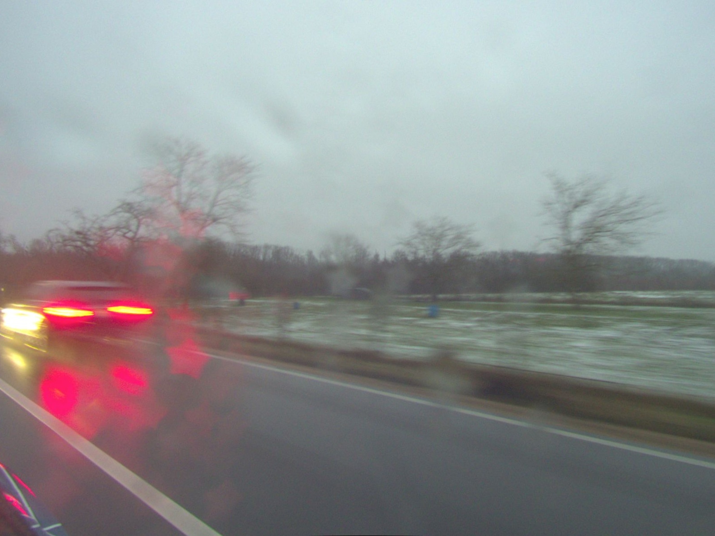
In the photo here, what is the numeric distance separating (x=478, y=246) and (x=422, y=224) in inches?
254

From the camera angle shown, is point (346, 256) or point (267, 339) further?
point (346, 256)

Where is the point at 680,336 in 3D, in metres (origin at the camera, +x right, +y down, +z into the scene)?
(13.83, 2.83, 18.70)

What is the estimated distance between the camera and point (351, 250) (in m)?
57.4

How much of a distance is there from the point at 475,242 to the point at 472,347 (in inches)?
1308

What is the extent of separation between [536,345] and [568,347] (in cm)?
107

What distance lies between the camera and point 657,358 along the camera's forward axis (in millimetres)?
13188

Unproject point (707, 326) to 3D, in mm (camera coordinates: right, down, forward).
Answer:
(17741, 2904, 22174)

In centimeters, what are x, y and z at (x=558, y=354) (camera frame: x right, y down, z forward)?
(647, 270, 1415)

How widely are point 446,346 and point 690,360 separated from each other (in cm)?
726

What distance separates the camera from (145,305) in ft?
27.6

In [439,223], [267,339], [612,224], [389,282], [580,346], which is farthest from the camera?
[389,282]

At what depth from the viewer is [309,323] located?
25.8 m

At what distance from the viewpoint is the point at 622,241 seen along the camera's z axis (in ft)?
124

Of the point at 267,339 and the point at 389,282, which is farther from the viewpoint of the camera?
the point at 389,282

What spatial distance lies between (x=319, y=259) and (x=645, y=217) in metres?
38.3

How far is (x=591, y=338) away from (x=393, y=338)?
8210 millimetres

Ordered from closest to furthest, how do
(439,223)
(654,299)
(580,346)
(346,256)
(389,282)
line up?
1. (580,346)
2. (654,299)
3. (439,223)
4. (346,256)
5. (389,282)

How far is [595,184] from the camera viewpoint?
36059 millimetres

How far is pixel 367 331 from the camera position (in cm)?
2131

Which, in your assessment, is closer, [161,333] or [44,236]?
[161,333]

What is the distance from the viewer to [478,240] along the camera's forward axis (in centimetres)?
4761

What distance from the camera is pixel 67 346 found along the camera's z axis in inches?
327
